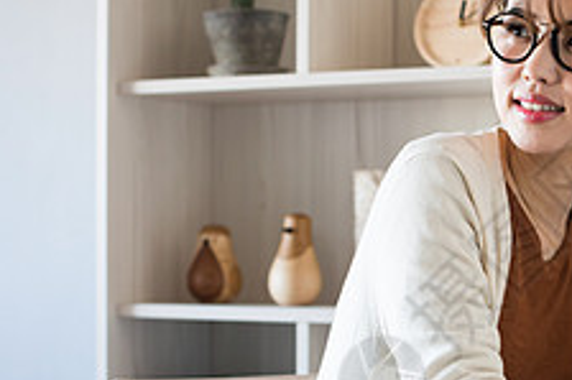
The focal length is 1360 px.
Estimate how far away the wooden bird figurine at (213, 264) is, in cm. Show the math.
Edges: (213, 224), (213, 303)
Actual size ≈ 16.6 cm
Size in the image = 303 - 224 = 79 px
Distance = focal length × actual size / size in the image = 1360 × 16.6 / 79 = 285.8 cm
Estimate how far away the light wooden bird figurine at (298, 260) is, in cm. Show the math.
Edges: (295, 212), (294, 307)
Actual size ≈ 19.0 cm
Size in the image = √((295 - 294)² + (307 - 212)²) = 95 px
Distance = focal length × actual size / size in the image = 1360 × 19.0 / 95 = 272.0 cm
